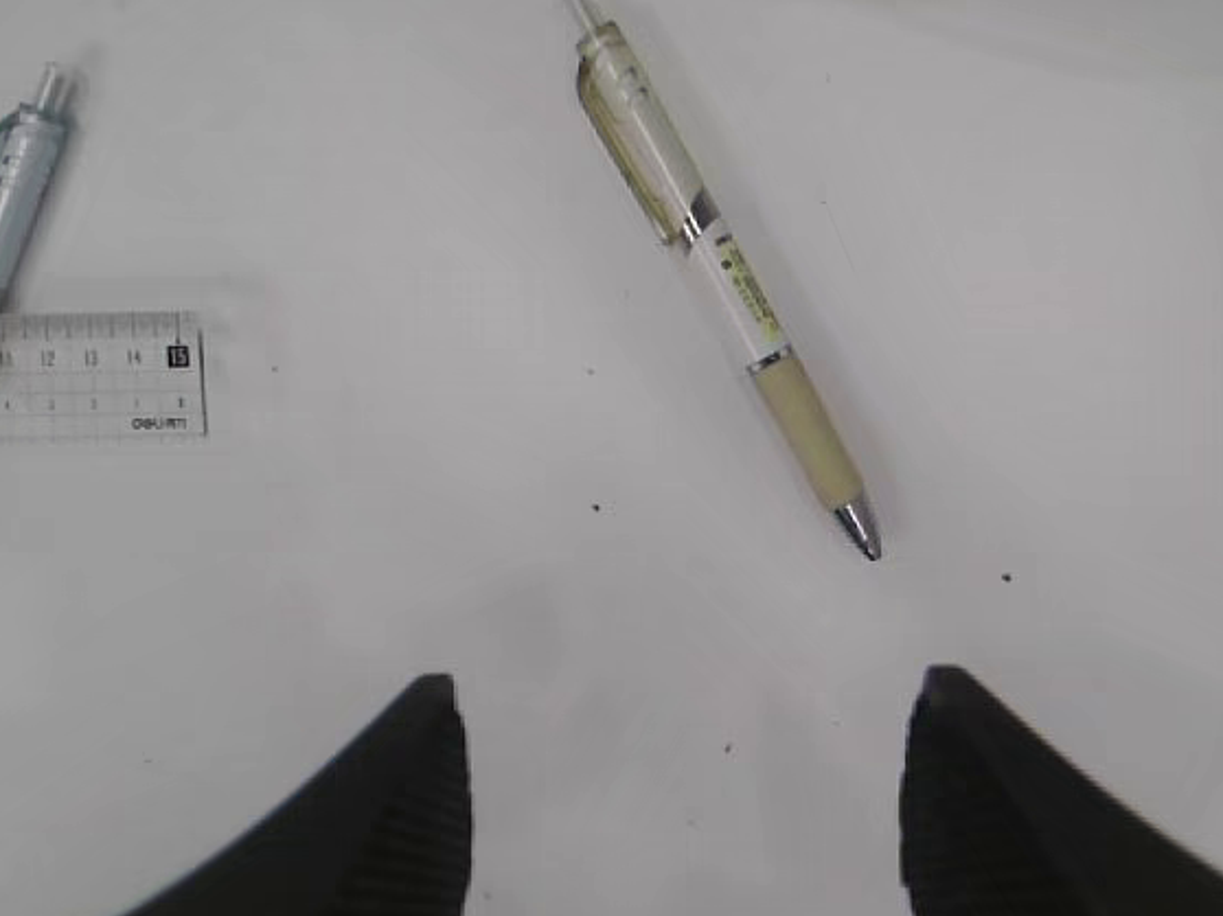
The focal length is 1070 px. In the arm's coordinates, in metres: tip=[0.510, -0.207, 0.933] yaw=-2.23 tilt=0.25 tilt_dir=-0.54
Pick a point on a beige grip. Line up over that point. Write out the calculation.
Beige grip: at (785, 386)
Spot straight below the gripper: (687, 475)
Offset right in the picture ≈ 0.023 m
Offset up in the picture ≈ 0.022 m
Picture right, in the arm's axes = (cos(yaw), sin(yaw)) = (cos(-2.23), sin(-2.23)) = (-0.612, -0.790)
Picture up, in the arm's axes = (-sin(yaw), cos(yaw)) = (0.790, -0.612)
Move = offset right × picture right + offset up × picture up = 0.023 × (-0.612, -0.790) + 0.022 × (0.790, -0.612) = (0.003, -0.032) m
Goal = tip + move = (0.510, -0.207) + (0.003, -0.032) = (0.513, -0.239) m
Length of the move = √(0.003² + (-0.032)²) = 0.032 m
Already lined up (within 0.02 m)? 0.032 ≥ 0.02, so no
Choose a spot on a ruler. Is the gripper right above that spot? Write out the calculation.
Ruler: at (69, 375)
Spot straight below the gripper: (687, 475)
Offset right in the picture ≈ -0.141 m
Offset up in the picture ≈ 0.024 m
Picture right, in the arm's axes = (cos(yaw), sin(yaw)) = (cos(-2.23), sin(-2.23)) = (-0.612, -0.790)
Picture up, in the arm's axes = (-sin(yaw), cos(yaw)) = (0.790, -0.612)
Move = offset right × picture right + offset up × picture up = -0.141 × (-0.612, -0.790) + 0.024 × (0.790, -0.612) = (0.105, 0.097) m
Goal = tip + move = (0.510, -0.207) + (0.105, 0.097) = (0.615, -0.110) m
Length of the move = √(0.105² + 0.097²) = 0.143 m
Lined up (within 0.02 m)? 0.143 ≥ 0.02, so no
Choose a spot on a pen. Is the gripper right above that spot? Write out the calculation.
Pen: at (621, 101)
Spot straight below the gripper: (687, 475)
Offset right in the picture ≈ -0.014 m
Offset up in the picture ≈ 0.085 m
Picture right, in the arm's axes = (cos(yaw), sin(yaw)) = (cos(-2.23), sin(-2.23)) = (-0.612, -0.790)
Picture up, in the arm's axes = (-sin(yaw), cos(yaw)) = (0.790, -0.612)
Move = offset right × picture right + offset up × picture up = -0.014 × (-0.612, -0.790) + 0.085 × (0.790, -0.612) = (0.076, -0.041) m
Goal = tip + move = (0.510, -0.207) + (0.076, -0.041) = (0.586, -0.248) m
Length of the move = √(0.076² + (-0.041)²) = 0.086 m
Lined up (within 0.02 m)? 0.086 ≥ 0.02, so no
